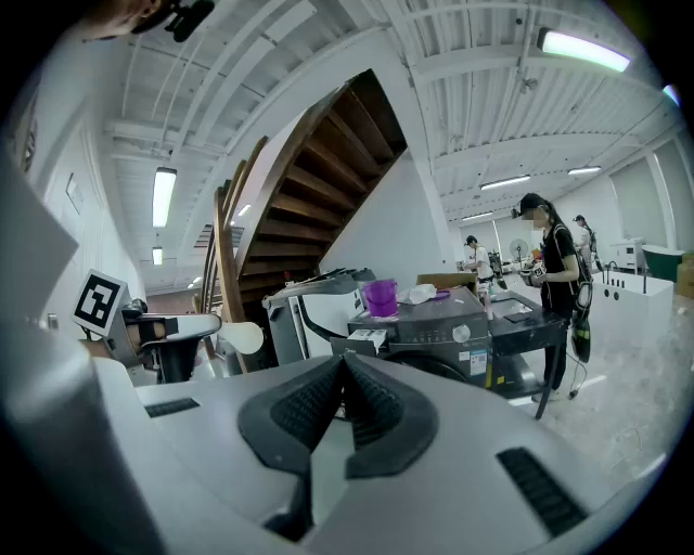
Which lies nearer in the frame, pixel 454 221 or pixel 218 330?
pixel 218 330

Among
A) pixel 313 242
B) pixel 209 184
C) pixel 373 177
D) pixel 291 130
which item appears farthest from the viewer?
pixel 313 242

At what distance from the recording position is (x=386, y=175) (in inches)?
76.44

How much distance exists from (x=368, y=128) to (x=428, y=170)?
1.433m

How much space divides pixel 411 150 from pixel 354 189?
87.7 cm

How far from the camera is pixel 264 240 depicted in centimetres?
162.6

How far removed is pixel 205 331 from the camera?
0.167 metres

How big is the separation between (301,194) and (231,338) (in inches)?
62.50

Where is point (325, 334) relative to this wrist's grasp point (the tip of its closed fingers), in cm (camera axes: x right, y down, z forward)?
(-13.3, 33.2, 89.4)

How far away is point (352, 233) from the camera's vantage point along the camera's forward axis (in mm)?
2253

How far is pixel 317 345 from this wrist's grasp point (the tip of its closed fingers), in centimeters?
99.8

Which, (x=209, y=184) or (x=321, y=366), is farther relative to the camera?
(x=209, y=184)

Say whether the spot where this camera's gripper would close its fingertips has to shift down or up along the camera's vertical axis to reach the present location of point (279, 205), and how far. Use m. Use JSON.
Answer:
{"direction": "up", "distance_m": 0.667}

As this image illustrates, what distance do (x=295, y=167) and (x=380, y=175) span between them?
1200mm

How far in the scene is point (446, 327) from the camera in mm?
541

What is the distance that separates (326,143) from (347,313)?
4.799 feet

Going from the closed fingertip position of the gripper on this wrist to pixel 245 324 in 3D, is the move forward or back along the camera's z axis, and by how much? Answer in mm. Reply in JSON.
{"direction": "forward", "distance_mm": 113}

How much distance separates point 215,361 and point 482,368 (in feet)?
12.579

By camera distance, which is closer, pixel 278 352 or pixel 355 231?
pixel 278 352

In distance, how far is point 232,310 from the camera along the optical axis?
1448 millimetres

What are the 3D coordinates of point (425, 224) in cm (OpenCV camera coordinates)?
(94.3, -59.8, 182.8)

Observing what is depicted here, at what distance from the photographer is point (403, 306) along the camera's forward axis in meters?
0.853

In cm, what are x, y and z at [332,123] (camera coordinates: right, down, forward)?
(-12.3, -119.7, 101.5)

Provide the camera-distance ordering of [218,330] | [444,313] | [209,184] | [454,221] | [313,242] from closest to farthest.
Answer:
[218,330], [444,313], [209,184], [313,242], [454,221]

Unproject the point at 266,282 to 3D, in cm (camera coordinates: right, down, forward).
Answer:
(-105.2, 10.6, 197.3)

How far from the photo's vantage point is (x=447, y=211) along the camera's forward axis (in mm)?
3743

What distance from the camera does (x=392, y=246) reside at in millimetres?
2030
